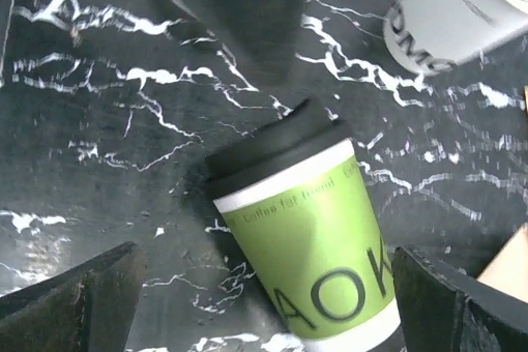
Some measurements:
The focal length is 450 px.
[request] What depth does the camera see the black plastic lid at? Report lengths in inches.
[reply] 8.3 inches.
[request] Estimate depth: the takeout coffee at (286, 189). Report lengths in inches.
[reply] 8.1 inches.
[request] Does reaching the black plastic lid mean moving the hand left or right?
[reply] Right.
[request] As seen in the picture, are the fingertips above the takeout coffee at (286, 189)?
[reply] No.
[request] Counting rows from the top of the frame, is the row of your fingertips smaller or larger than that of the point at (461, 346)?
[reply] Smaller.
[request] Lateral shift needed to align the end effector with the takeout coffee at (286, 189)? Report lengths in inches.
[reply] 0.3 inches to the right.
